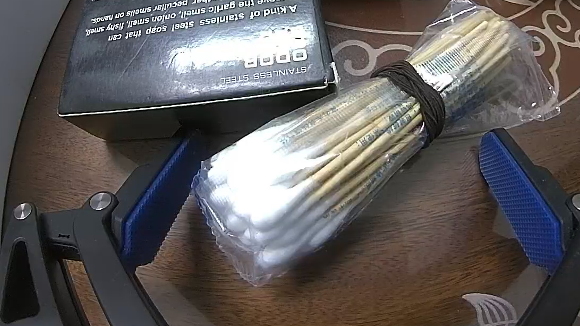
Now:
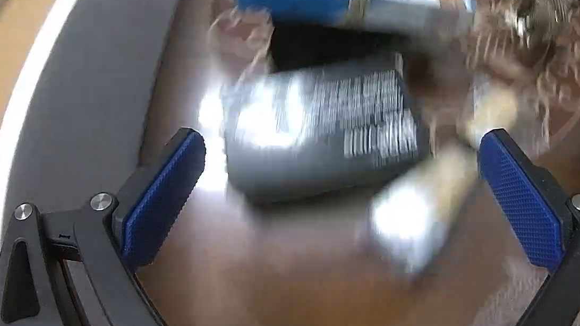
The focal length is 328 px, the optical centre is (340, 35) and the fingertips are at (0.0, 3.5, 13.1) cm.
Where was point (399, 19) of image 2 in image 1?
out of view
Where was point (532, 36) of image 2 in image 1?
out of view
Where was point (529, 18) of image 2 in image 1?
out of view
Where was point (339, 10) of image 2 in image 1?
out of view
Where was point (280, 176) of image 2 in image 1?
[101, 91]
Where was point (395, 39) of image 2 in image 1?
out of view
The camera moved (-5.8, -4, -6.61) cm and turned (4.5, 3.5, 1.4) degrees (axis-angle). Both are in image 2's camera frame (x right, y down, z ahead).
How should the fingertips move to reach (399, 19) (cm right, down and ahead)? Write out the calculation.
Same point in image 1: out of view, so can't triangulate
Depth by eye ≈ 20.0 cm
Right of the camera = (x - centre x) × depth / focal length = (399 - 340) × 20.0 / 328 = 3.6 cm
Down from the camera = (y - centre y) × depth / focal length = (19 - 35) × 20.0 / 328 = -1.0 cm
Offset = (right, down, depth) - fingertips = (3.6, -1.0, 20.0) - (0.0, 3.5, 13.1) = (3.6, -4.5, 6.9) cm
Between the fingers? no
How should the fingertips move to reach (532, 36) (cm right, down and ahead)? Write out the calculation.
Same point in image 1: out of view, so can't triangulate
Depth by eye ≈ 24.6 cm
Right of the camera ≈ 16.4 cm
Down from the camera ≈ 0.1 cm
Offset = (right, down, depth) - fingertips = (16.4, 0.1, 24.6) - (0.0, 3.5, 13.1) = (16.4, -3.4, 11.5) cm
Between the fingers? no
